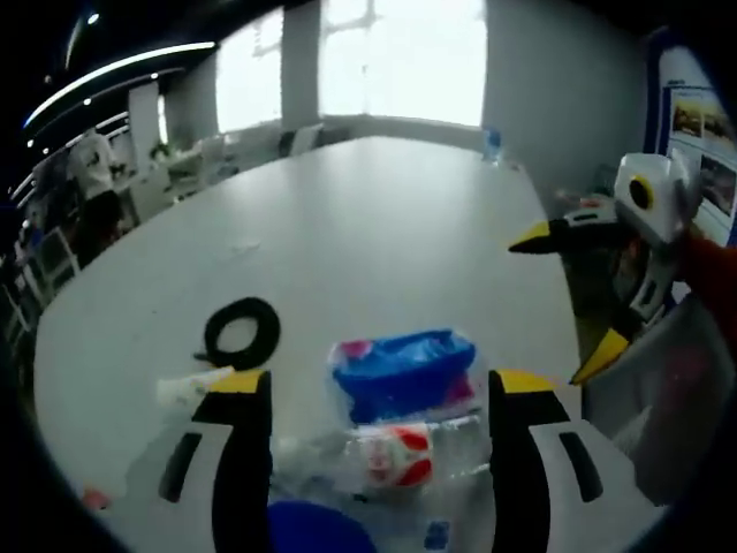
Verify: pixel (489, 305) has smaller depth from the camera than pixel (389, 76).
yes

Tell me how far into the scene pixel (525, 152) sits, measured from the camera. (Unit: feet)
5.3

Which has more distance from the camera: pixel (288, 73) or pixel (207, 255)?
pixel (288, 73)

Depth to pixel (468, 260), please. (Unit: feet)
1.3

